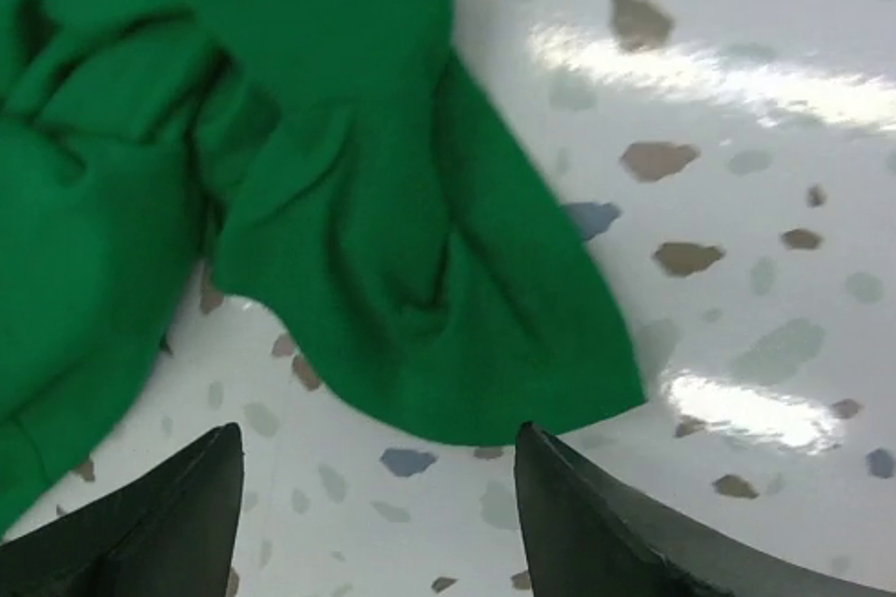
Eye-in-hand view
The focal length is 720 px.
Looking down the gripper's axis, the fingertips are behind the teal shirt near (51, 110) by 11 centimetres.
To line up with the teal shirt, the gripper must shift left.
